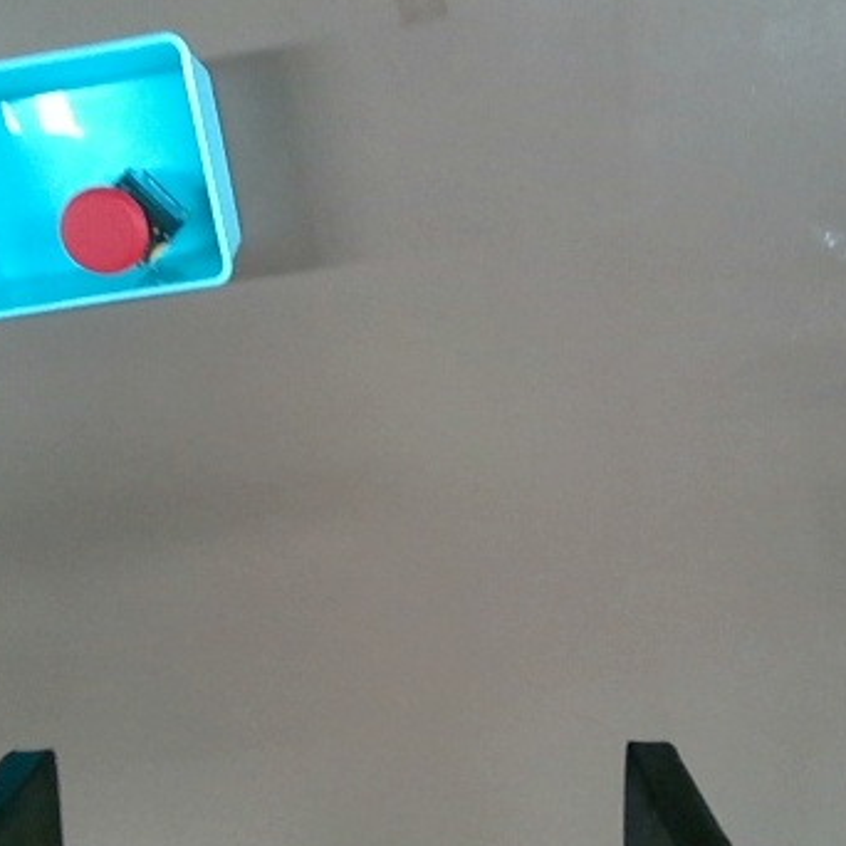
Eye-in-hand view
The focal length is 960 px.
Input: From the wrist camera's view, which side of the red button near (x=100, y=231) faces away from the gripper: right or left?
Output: Left.
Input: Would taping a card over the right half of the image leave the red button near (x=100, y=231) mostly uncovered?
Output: Yes.
